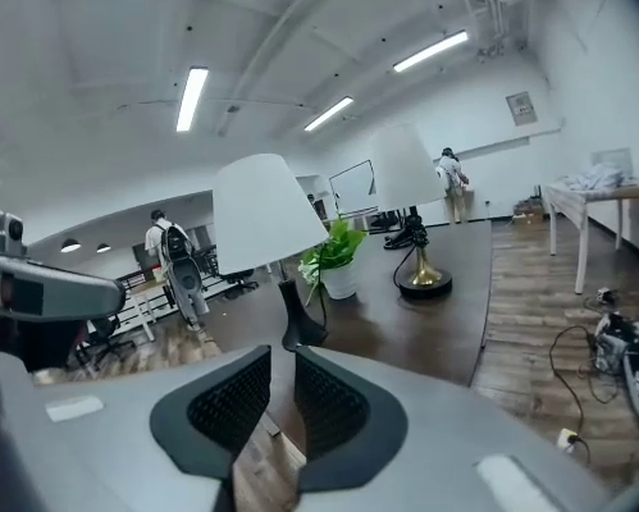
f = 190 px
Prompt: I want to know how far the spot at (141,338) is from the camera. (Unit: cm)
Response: About 194.5 cm.

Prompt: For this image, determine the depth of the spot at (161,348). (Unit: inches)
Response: About 65.6 in.

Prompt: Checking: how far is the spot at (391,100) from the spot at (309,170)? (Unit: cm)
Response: About 256.2 cm.

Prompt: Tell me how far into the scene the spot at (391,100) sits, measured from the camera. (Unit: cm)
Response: About 328.7 cm.

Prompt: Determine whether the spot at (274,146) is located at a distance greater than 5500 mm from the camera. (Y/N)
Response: N.

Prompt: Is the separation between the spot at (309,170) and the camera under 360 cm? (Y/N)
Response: N.

